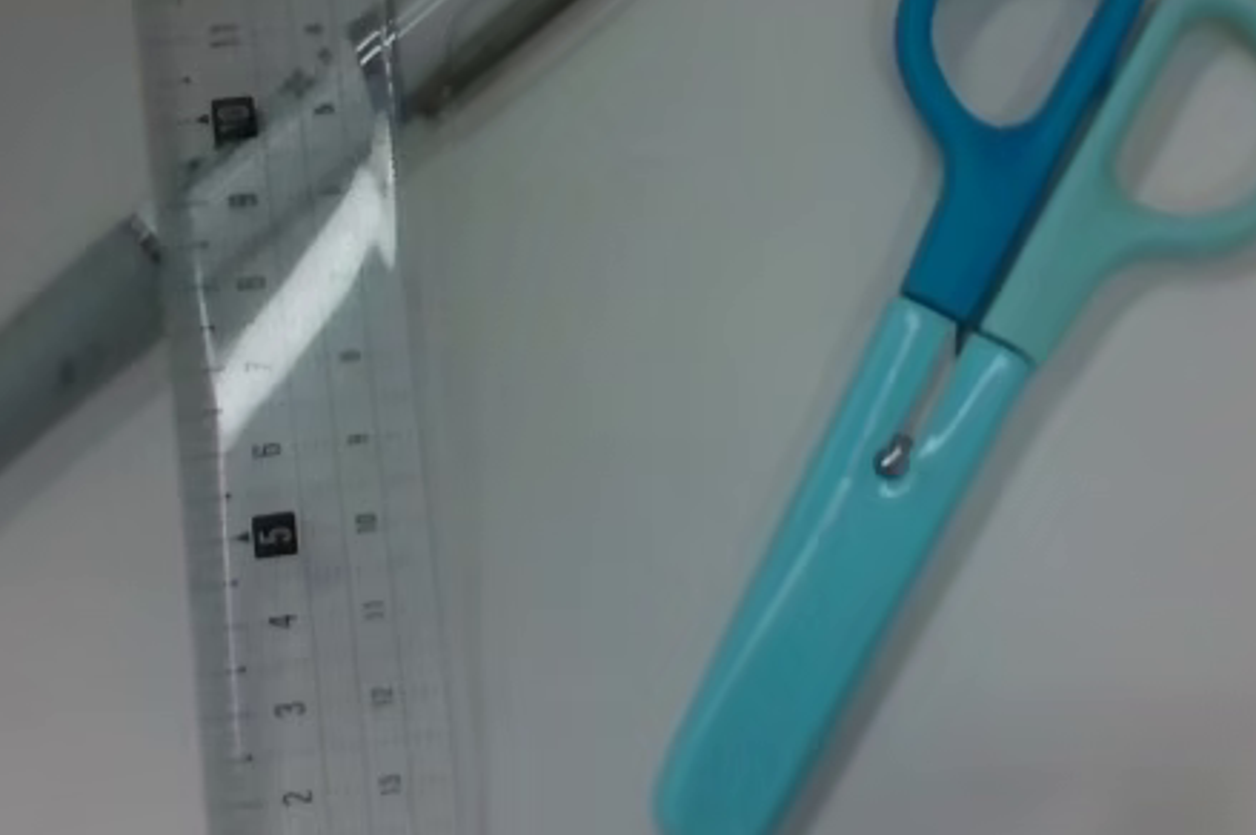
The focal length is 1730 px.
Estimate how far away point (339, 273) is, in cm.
20.9
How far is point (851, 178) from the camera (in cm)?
21.3
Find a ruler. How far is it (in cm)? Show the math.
Pixel: (327, 702)
Edge pixels: (172, 352), (408, 332)
Size in pixels = √((408 − 172)² + (352 − 332)²) = 237 px
Physical size ≈ 2.8 cm
Depth = focal length × physical size ÷ size in pixels = 1730 × 2.8 ÷ 237 = 20.4 cm
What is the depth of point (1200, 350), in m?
0.207
